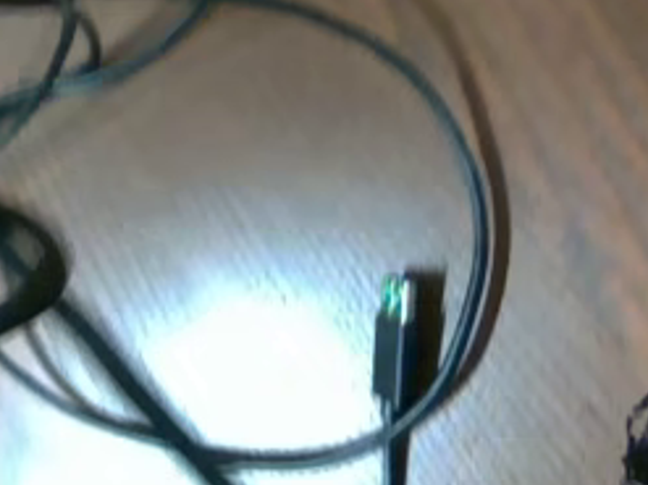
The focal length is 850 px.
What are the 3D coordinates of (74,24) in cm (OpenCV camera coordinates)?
(-9.9, -8.7, 32.7)

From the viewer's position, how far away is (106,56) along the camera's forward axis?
0.323 metres

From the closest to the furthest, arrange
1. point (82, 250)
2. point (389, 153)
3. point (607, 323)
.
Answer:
point (607, 323) → point (389, 153) → point (82, 250)

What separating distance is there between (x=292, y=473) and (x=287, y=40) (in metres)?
0.150

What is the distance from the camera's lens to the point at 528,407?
10.53 inches

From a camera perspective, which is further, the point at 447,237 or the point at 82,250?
the point at 82,250

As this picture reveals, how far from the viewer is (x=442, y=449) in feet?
0.911

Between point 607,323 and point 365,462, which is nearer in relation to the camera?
point 607,323

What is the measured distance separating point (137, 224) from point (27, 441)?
105 mm

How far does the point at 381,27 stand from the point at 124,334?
149mm

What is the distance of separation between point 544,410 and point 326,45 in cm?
13.6

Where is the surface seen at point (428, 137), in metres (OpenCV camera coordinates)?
(0.033, -0.034, 0.276)

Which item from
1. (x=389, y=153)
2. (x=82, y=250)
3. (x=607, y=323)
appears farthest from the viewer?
(x=82, y=250)

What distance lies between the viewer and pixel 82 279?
33.0 centimetres

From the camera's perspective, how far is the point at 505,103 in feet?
0.875

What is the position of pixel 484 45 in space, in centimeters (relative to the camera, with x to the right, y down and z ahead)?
(4.9, -6.2, 26.8)

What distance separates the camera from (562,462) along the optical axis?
26.4 cm

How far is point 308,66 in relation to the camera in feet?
0.955

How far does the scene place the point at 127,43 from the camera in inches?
12.55

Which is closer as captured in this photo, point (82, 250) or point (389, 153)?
point (389, 153)

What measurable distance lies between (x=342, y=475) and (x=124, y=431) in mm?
89

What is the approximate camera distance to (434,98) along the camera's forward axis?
0.901ft

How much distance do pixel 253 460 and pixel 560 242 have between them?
12.9cm
